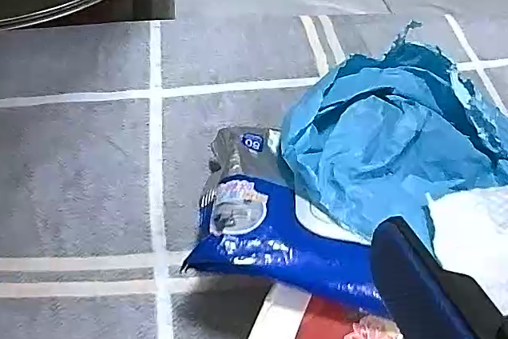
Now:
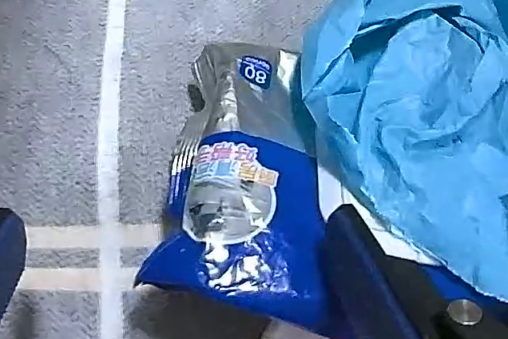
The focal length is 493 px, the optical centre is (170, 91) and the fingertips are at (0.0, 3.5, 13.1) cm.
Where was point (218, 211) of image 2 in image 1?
[230, 217]
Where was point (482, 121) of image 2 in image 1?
[406, 158]
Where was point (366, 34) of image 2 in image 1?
[324, 113]
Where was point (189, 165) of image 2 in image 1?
[211, 200]
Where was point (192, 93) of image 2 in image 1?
[211, 164]
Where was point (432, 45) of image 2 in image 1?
[370, 115]
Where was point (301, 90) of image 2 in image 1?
[282, 151]
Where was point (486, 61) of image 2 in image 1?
[405, 120]
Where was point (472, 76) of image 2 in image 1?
[395, 130]
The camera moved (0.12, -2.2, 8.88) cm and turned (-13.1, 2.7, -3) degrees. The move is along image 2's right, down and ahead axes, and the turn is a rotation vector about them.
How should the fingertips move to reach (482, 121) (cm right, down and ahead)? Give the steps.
Match in image 1: (406, 158)
Lens distortion: too large to triangulate
Estimated depth ~ 13.7 cm
Right of the camera ~ 10.2 cm
Down from the camera ~ 1.0 cm
Offset = (right, down, depth) - fingertips = (10.2, 1.0, 13.7) - (0.0, 3.5, 13.1) = (10.2, -2.5, 0.6) cm
Would closing now pinch that exact spot? no
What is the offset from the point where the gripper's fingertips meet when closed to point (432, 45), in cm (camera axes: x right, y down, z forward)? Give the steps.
Match in image 1: (370, 115)
Lens distortion: too large to triangulate
Estimated depth ~ 15.1 cm
Right of the camera ~ 8.9 cm
Down from the camera ~ -1.6 cm
Offset = (right, down, depth) - fingertips = (8.9, -1.6, 15.1) - (0.0, 3.5, 13.1) = (8.9, -5.1, 2.0) cm
Would closing now pinch that exact spot? no
